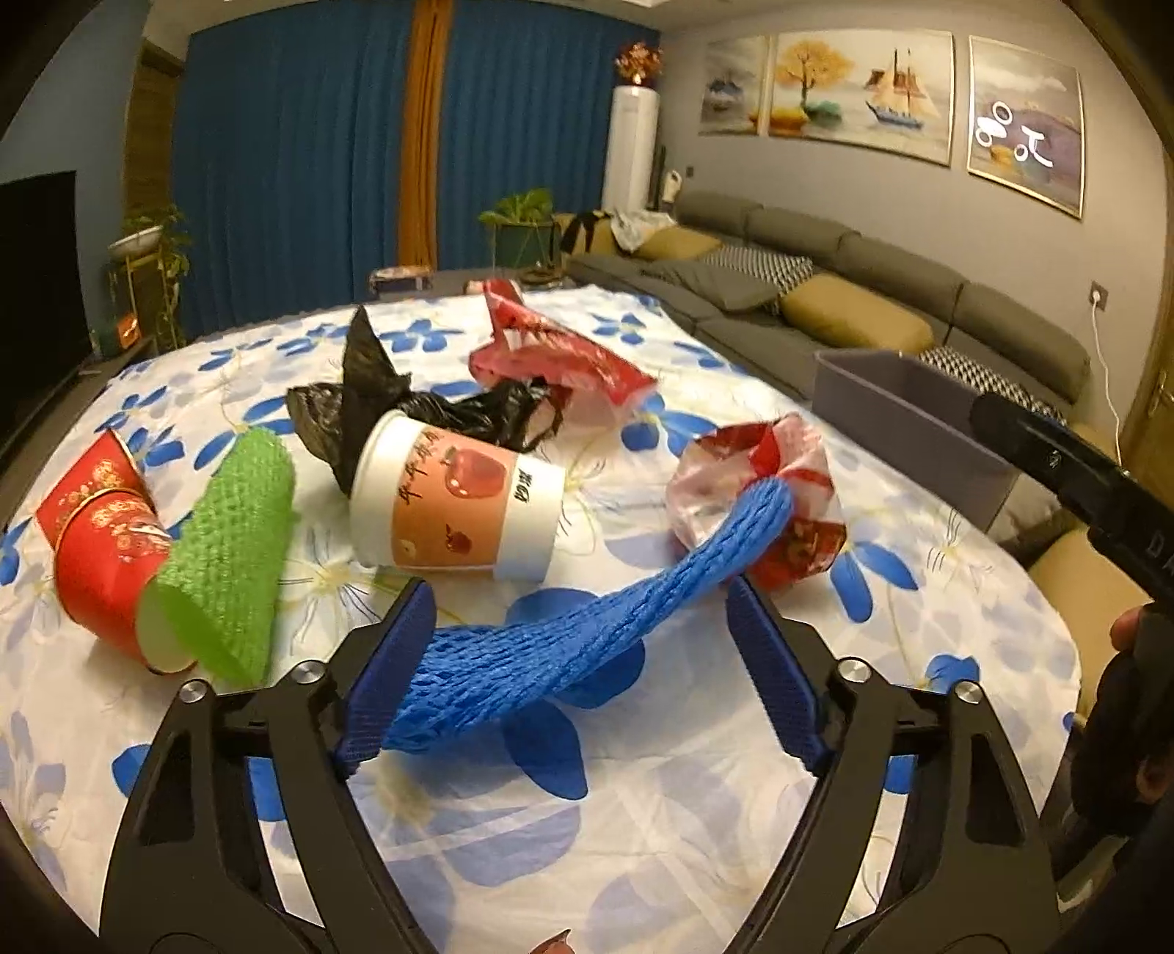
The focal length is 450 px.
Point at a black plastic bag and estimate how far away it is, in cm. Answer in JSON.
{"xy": [336, 419], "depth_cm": 19.8}
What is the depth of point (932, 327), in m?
1.316
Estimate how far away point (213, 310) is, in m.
2.117
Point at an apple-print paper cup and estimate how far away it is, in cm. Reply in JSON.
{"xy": [438, 498], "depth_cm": 15.6}
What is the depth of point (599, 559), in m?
0.209
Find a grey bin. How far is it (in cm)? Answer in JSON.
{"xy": [907, 412], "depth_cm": 27.2}
